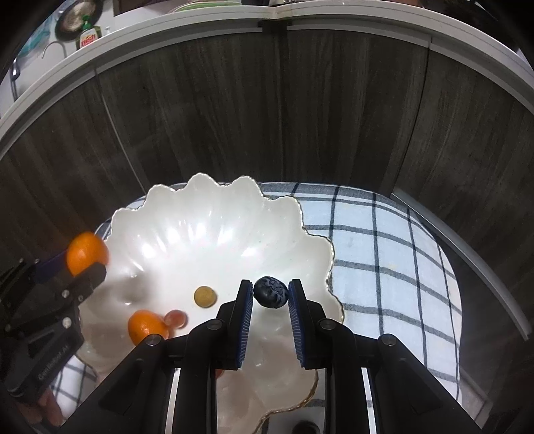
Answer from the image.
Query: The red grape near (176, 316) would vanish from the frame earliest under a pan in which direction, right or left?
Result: right
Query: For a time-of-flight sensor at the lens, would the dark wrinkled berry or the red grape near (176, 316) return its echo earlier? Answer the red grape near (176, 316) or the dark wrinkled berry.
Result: the dark wrinkled berry
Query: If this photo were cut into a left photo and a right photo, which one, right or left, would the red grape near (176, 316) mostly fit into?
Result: left
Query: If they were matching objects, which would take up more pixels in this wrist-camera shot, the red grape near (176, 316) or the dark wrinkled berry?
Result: the dark wrinkled berry
